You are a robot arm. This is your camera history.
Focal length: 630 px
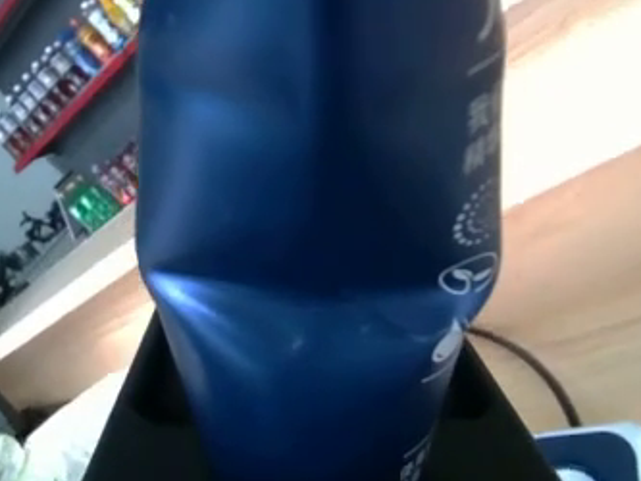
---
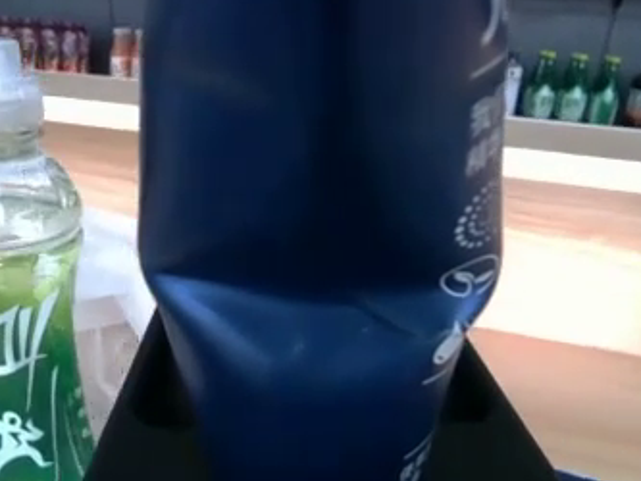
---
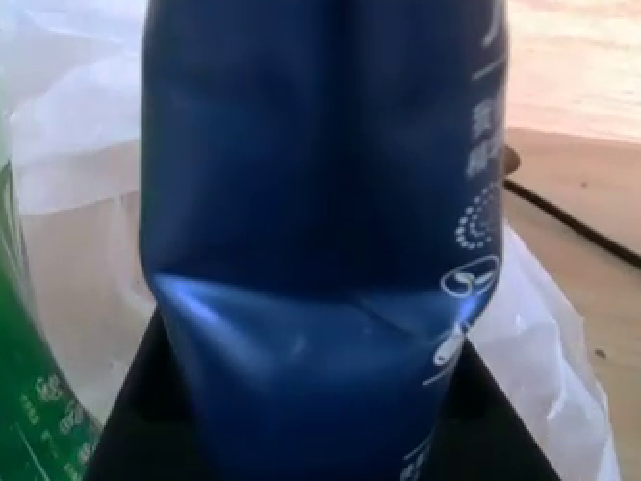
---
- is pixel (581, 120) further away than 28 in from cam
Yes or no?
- No
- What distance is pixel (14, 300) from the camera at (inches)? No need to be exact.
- 4 in, roughly.
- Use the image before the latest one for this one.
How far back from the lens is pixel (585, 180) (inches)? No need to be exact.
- It's 16 in away.
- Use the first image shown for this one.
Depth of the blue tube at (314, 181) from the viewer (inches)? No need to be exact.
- 2 in from the camera.
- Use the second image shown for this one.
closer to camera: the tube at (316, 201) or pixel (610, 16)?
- The tube at (316, 201) is closer to the camera.
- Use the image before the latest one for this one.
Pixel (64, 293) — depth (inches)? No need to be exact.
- It's 10 in away.
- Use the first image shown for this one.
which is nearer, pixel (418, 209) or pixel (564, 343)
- Looks like pixel (418, 209).
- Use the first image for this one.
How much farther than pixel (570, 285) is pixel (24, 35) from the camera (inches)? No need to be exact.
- Around 66 in deeper.
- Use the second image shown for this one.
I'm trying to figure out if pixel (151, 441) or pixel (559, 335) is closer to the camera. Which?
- Pixel (151, 441), by the look of it.
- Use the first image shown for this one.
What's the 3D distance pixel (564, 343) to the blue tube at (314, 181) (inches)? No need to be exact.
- Looks like 14 in.
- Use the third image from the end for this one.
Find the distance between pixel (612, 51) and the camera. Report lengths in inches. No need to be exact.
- Roughly 16 in from the viewpoint.
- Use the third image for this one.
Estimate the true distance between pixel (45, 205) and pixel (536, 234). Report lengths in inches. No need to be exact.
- Roughly 8 in.
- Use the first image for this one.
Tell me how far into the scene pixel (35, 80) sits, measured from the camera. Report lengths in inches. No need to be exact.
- Depth: 81 in.
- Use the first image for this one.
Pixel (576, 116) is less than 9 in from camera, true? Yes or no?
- No
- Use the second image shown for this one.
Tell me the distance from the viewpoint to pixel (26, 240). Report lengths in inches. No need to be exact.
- Pixel (26, 240) sits about 9 in away.
